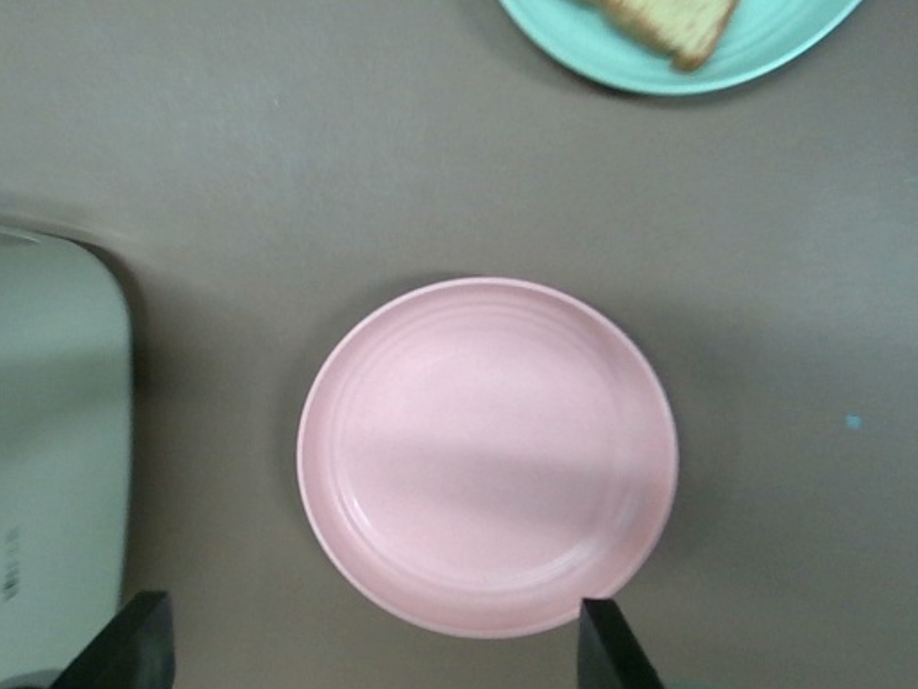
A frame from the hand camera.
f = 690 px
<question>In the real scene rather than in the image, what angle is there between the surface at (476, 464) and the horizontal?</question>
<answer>1 deg</answer>
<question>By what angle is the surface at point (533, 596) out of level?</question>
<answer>23 deg</answer>
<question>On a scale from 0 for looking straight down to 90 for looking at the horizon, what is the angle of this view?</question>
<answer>10 deg</answer>
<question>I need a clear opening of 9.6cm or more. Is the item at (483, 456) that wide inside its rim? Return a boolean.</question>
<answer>true</answer>
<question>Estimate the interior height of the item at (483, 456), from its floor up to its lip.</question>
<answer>1.5cm</answer>
